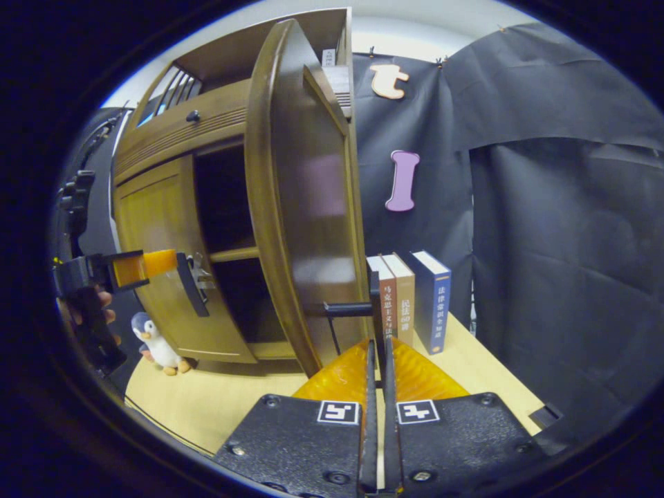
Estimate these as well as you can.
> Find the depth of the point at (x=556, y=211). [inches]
about 13.5in
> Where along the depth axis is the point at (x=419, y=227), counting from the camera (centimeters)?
about 95.4cm
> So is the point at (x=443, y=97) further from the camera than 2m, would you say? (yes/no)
no
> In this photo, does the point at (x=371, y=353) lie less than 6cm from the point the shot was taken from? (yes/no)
no
